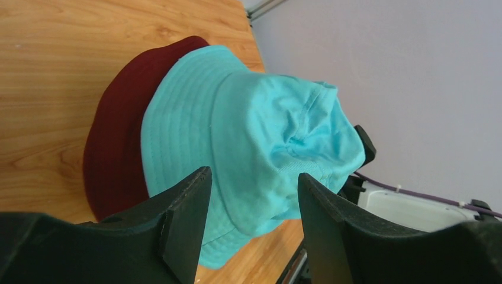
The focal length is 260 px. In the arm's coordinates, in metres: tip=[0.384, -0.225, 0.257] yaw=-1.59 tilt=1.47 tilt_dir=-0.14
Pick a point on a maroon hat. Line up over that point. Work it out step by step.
Maroon hat: pixel (113, 177)
Where the gripper would land: (81, 228)
Gap right in the picture ≈ -0.026 m (measured parallel to the ground, though from here the point appears right of the landing spot)
Gap up in the picture ≈ 0.022 m
Picture right, in the arm's axes = (cos(yaw), sin(yaw)) = (cos(-1.59), sin(-1.59)) = (-0.019, -1.000)
Picture up, in the arm's axes = (-sin(yaw), cos(yaw)) = (1.000, -0.019)
Move = gap right * picture right + gap up * picture up = -0.026 * (-0.019, -1.000) + 0.022 * (1.000, -0.019) = (0.022, 0.026) m
Target = tip + move = (0.384, -0.225) + (0.022, 0.026) = (0.406, -0.199) m
Distance to move = sqrt(0.022^2 + 0.026^2) = 0.034 m
Lined up to begin with (within 0.02 m)? 0.034 >= 0.02, so no
